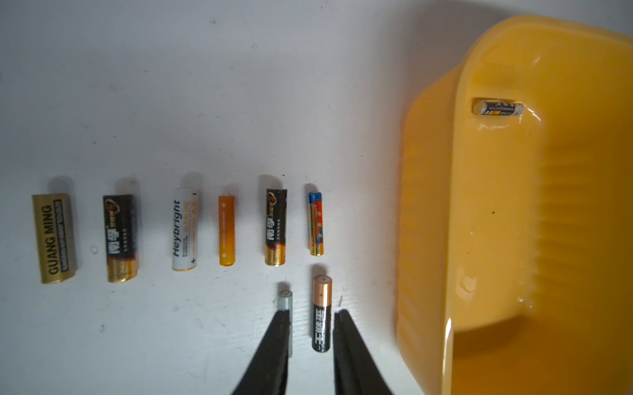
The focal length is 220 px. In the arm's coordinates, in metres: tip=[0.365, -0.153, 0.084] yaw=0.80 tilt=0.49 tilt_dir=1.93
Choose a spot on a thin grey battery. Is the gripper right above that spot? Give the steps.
Thin grey battery: at (286, 298)
Where the gripper would land: (292, 264)
Offset right in the picture ≈ -0.007 m
Offset up in the picture ≈ -0.019 m
Picture right, in the arm's axes = (cos(yaw), sin(yaw)) = (cos(0.80), sin(0.80)) = (0.697, 0.717)
Picture up, in the arm's axes = (-sin(yaw), cos(yaw)) = (-0.717, 0.697)
Move = offset right × picture right + offset up × picture up = -0.007 × (0.697, 0.717) + (-0.019) × (-0.717, 0.697) = (0.009, -0.018) m
Target = tip + move = (0.365, -0.153) + (0.009, -0.018) = (0.374, -0.171) m
Length of the move = √(0.009² + (-0.018)²) = 0.02012 m
Lined up (within 0.02 m)? 0.02012 ≥ 0.02, so no
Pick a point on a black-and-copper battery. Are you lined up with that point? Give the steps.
Black-and-copper battery: at (321, 307)
Where the gripper would land: (292, 264)
Offset right in the picture ≈ 0.018 m
Offset up in the picture ≈ -0.027 m
Picture right, in the arm's axes = (cos(yaw), sin(yaw)) = (cos(0.80), sin(0.80)) = (0.697, 0.717)
Picture up, in the arm's axes = (-sin(yaw), cos(yaw)) = (-0.717, 0.697)
Move = offset right × picture right + offset up × picture up = 0.018 × (0.697, 0.717) + (-0.027) × (-0.717, 0.697) = (0.032, -0.006) m
Target = tip + move = (0.365, -0.153) + (0.032, -0.006) = (0.397, -0.159) m
Length of the move = √(0.032² + (-0.006)²) = 0.033 m
Lined up (within 0.02 m)? 0.033 ≥ 0.02, so no
